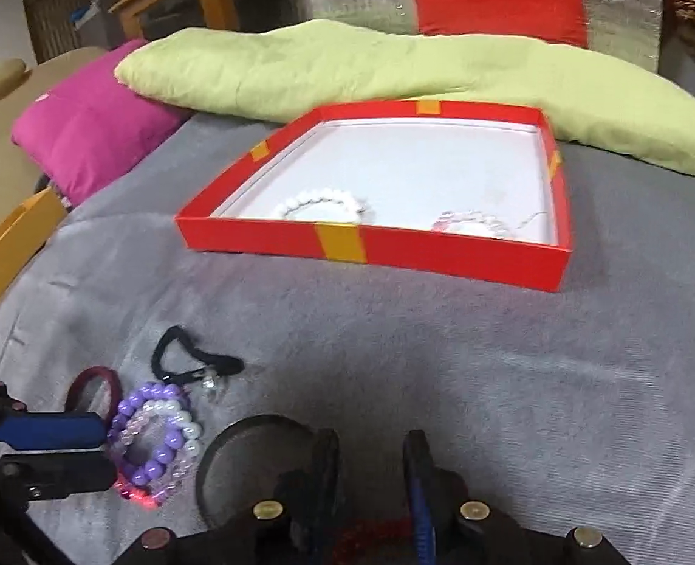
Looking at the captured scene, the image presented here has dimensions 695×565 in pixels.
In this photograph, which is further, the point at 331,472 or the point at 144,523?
the point at 144,523

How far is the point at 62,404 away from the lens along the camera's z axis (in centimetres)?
18.7

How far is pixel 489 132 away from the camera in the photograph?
1.159ft

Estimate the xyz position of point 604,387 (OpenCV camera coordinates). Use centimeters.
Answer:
(11.8, 4.4, 13.7)

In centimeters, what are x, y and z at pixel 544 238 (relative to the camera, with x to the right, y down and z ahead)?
(12.5, -3.2, 21.6)

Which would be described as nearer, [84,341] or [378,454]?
[378,454]

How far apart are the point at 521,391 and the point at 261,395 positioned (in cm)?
11.9

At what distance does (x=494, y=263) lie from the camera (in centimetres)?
18.8

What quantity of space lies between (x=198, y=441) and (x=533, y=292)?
18.8 centimetres

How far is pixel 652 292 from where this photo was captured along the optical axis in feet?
0.574

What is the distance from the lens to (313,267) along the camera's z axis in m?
0.231

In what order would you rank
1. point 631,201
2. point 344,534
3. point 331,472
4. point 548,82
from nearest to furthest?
point 331,472 < point 344,534 < point 631,201 < point 548,82

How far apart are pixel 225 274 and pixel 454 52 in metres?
0.384

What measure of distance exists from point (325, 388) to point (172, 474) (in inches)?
3.32

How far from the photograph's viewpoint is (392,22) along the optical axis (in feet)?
2.756

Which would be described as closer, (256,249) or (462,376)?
(462,376)

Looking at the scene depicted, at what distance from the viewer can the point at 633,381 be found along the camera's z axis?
0.135m

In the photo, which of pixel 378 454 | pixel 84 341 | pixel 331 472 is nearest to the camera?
pixel 331 472

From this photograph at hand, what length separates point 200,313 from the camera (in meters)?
0.220

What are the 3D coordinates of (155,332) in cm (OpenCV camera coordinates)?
(-12.3, 2.8, 21.5)

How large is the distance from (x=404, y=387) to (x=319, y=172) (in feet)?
0.749

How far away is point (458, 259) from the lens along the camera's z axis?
19.6cm

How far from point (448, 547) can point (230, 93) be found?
0.533 metres
